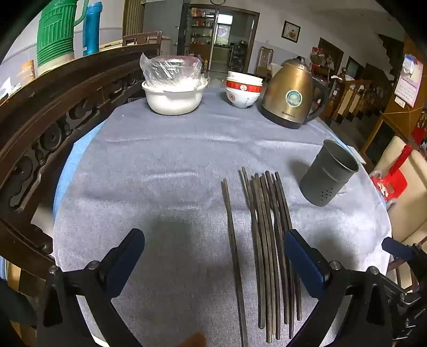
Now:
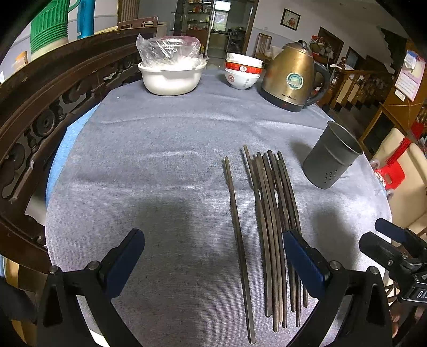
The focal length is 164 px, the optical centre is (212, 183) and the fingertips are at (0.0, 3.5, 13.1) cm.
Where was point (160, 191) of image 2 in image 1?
[162, 211]
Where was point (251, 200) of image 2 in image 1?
[248, 220]
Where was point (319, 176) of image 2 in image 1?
[315, 194]
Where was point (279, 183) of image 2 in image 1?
[275, 203]
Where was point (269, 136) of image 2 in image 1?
[268, 156]
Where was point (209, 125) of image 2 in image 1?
[209, 146]
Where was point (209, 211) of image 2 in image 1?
[207, 231]
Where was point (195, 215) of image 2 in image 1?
[194, 233]
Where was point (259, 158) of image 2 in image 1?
[257, 179]
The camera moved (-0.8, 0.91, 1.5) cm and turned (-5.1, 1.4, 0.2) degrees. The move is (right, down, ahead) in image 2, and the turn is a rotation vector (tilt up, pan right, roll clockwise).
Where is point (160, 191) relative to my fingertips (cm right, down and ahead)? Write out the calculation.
Match in image 1: (162, 211)
Lens distortion: small
With the camera's turn undone = (162, 211) rotated by (5.1, -1.4, -0.2) degrees = (158, 196)
Parallax in y = 196 − 191 = 5 px, too small to triangulate
Depth ≈ 21.3 cm
Right of the camera ≈ -7.0 cm
Down from the camera ≈ 1.1 cm
From the fingertips = (right, down, depth) − fingertips = (-7.0, 1.1, 21.3) − (0.0, 3.5, 13.1) = (-7.0, -2.4, 8.2) cm
Would the fingertips close on that exact spot? no
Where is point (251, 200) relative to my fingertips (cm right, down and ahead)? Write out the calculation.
Match in image 1: (248, 220)
Lens distortion: small
With the camera's turn undone = (248, 220) rotated by (5.1, -1.4, -0.2) degrees = (243, 205)
Parallax in x = 243 − 251 = -8 px, too small to triangulate
Depth ≈ 22.5 cm
Right of the camera ≈ 5.5 cm
Down from the camera ≈ 2.4 cm
From the fingertips = (right, down, depth) − fingertips = (5.5, 2.4, 22.5) − (0.0, 3.5, 13.1) = (5.5, -1.1, 9.4) cm
Would the fingertips close on that exact spot? no
